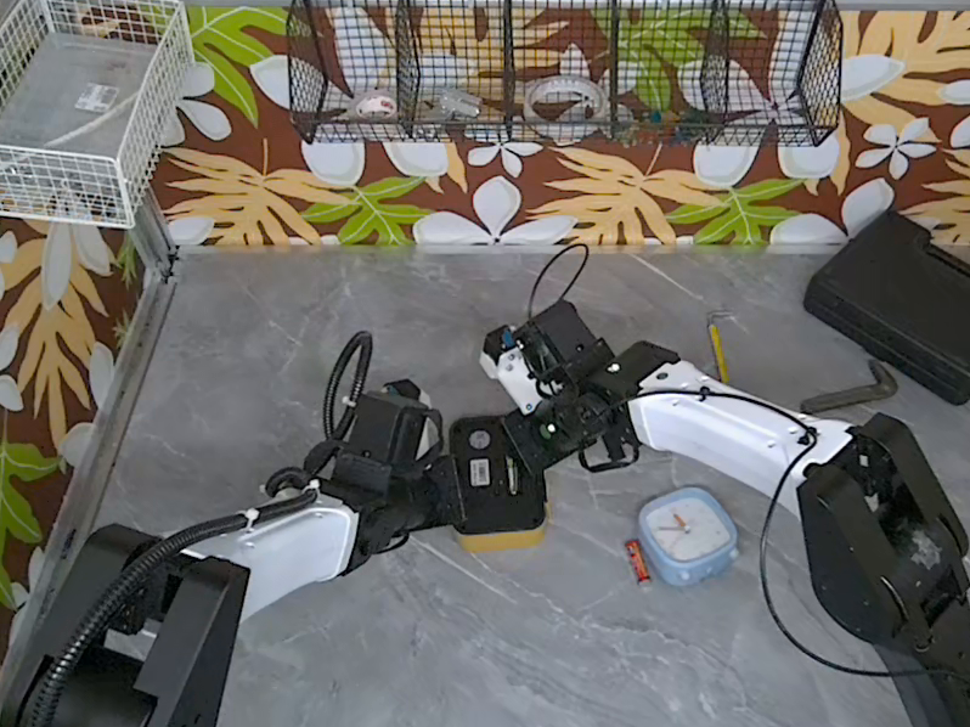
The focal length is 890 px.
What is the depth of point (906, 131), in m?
1.120
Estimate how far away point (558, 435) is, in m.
0.851
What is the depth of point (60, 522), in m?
1.023
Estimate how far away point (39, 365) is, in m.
0.982
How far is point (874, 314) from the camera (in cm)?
108.6
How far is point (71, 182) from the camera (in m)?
0.790
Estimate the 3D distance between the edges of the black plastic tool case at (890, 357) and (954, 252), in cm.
19.4
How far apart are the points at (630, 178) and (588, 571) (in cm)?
51.8
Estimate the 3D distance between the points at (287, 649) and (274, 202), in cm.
60.0
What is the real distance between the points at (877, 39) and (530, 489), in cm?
64.2
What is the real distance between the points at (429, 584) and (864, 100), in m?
0.759
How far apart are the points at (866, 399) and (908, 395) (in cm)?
5.3
